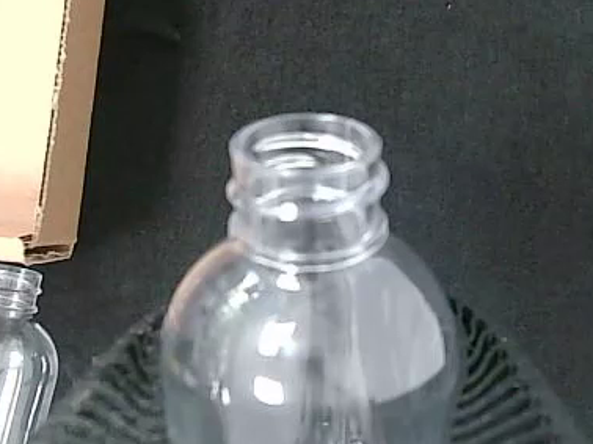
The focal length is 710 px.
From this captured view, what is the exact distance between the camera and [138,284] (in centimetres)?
25.4

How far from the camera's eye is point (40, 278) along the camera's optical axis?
0.772 ft

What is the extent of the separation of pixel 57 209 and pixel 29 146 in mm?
42

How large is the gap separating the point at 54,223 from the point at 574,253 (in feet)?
0.597

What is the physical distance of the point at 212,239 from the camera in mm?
255

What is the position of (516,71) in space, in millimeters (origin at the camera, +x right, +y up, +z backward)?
(82, 56, -260)

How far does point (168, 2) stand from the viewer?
0.256 meters

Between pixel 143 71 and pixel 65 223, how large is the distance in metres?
0.063

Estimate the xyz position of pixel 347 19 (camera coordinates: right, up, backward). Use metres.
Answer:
(0.019, 0.074, -0.258)

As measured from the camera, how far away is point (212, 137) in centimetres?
25.6

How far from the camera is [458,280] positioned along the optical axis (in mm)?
261

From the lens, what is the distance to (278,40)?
25.7 centimetres

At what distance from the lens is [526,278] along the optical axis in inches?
10.28

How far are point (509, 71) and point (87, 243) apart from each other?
164 mm
